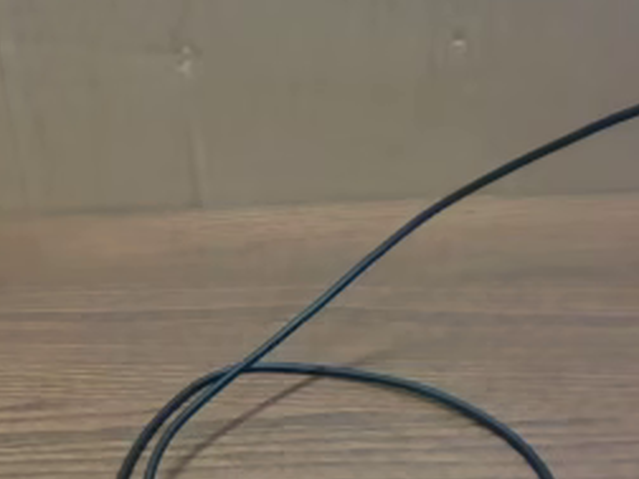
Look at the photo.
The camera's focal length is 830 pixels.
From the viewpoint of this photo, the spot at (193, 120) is 625 millimeters away.
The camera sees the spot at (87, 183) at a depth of 653 millimeters.
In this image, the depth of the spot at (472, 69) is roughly 597 millimeters.
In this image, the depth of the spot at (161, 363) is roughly 452 millimeters.
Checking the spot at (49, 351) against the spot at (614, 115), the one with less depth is the spot at (49, 351).
